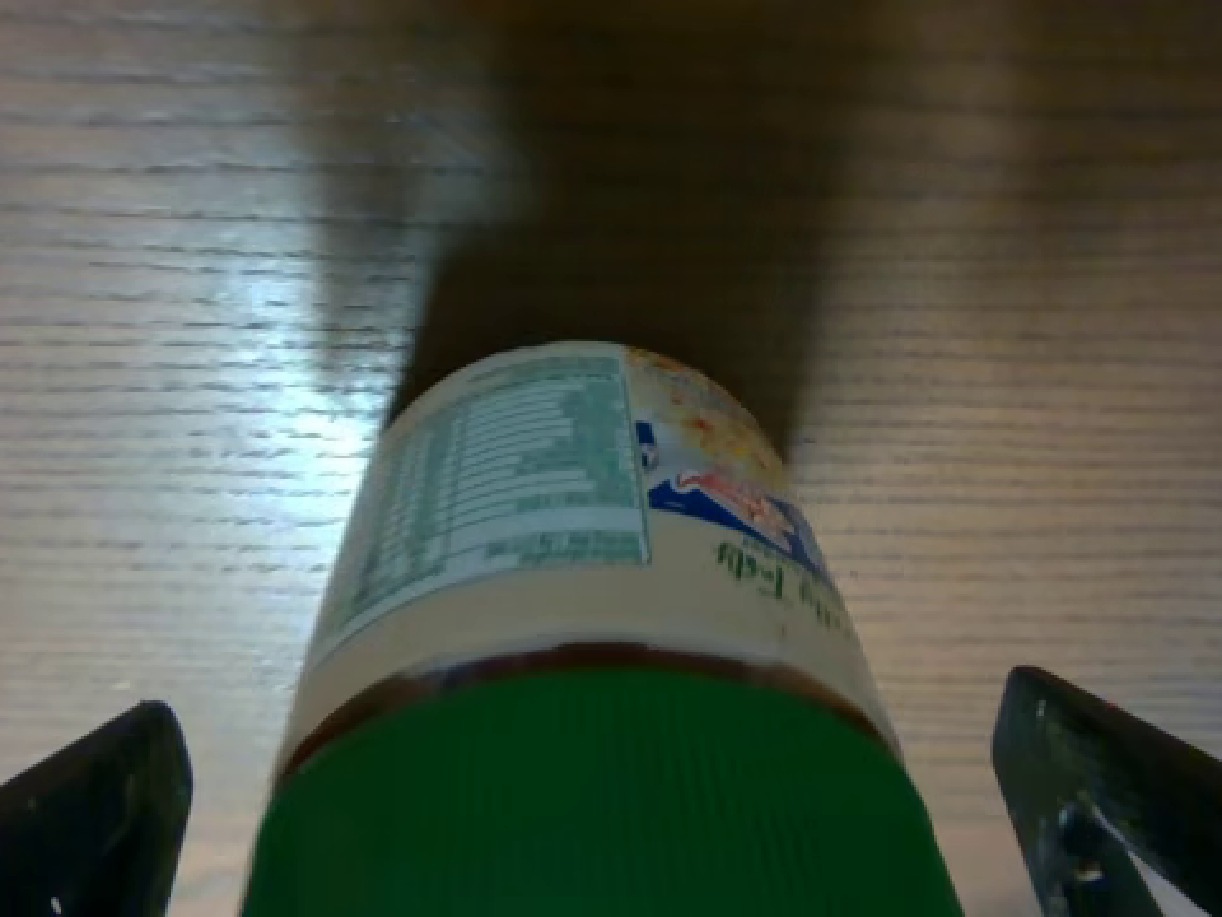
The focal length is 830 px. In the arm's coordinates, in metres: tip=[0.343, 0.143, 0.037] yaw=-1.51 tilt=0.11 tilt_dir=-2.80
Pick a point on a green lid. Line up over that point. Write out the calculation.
Green lid: at (625, 790)
Spot straight below the gripper: (561, 516)
Gap right in the picture ≈ 0.004 m
Gap up in the picture ≈ 0.028 m, after correcting for the viewing angle (in raw pixels, the point is below the landing spot)
Picture right, in the arm's axes = (cos(yaw), sin(yaw)) = (cos(-1.51), sin(-1.51)) = (0.061, -0.998)
Picture up, in the arm's axes = (-sin(yaw), cos(yaw)) = (0.998, 0.061)
Move = gap right × picture right + gap up × picture up = 0.004 × (0.061, -0.998) + 0.028 × (0.998, 0.061) = (0.028, -0.002) m
Target = tip + move = (0.343, 0.143) + (0.028, -0.002) = (0.371, 0.141) m
Distance to move = √(0.028² + (-0.002)²) = 0.028 m
Lined up before moving (within 0.02 m)? 0.028 ≥ 0.02, so no
